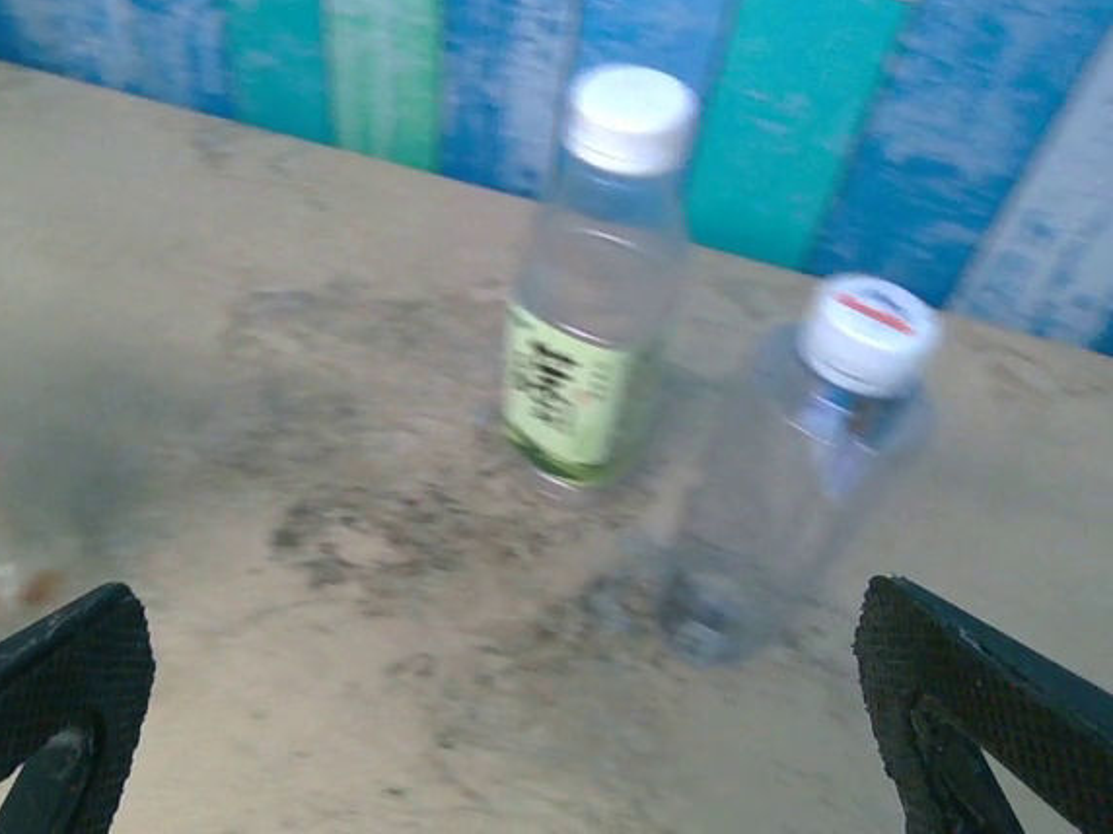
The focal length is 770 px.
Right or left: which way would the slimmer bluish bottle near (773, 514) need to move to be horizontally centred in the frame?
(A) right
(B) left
B

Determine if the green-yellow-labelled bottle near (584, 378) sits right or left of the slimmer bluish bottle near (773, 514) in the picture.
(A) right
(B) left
B

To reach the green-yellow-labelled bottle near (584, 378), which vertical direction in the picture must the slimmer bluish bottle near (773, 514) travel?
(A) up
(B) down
A

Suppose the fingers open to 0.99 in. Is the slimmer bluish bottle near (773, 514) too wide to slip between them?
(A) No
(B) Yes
B

